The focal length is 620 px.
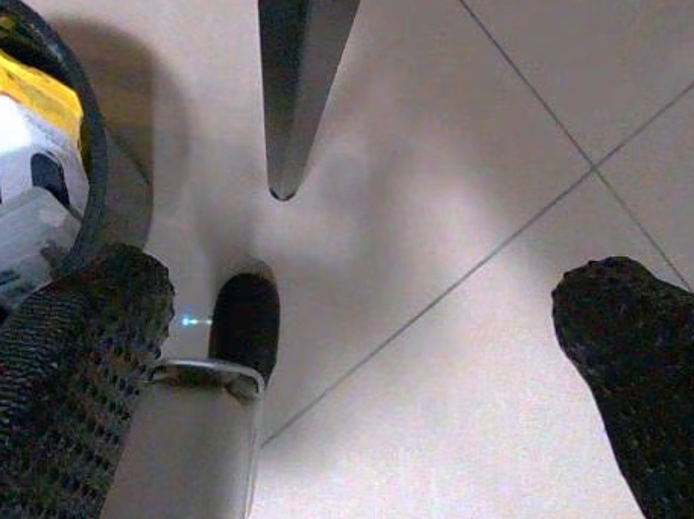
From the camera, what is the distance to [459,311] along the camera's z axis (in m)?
0.657

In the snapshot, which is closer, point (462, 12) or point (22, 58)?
point (22, 58)

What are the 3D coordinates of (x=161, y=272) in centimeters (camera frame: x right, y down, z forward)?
(-3.0, 0.2, 10.0)

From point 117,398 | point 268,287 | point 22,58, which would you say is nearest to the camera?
point 117,398

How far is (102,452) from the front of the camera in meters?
0.077

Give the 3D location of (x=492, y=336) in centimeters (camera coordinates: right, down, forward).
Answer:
(15.1, 8.0, 66.1)

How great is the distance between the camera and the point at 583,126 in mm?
674

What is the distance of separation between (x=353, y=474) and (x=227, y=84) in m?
0.420

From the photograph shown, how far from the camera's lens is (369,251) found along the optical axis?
64.6 centimetres

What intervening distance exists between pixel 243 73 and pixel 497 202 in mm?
298

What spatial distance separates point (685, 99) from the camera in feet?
2.261

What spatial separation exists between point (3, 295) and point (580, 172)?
579 millimetres

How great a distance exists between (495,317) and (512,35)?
0.994 ft

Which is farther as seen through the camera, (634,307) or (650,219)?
(650,219)

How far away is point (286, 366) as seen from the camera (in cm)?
63.8

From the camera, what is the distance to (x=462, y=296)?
0.657 metres

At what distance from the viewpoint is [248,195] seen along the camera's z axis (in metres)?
0.632
